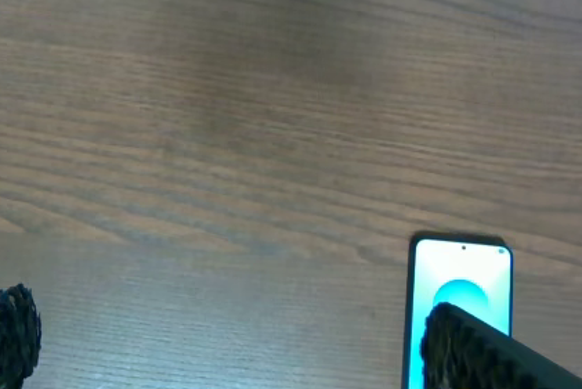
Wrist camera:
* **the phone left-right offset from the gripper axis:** Right: 16.6 centimetres
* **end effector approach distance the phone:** 18.9 centimetres
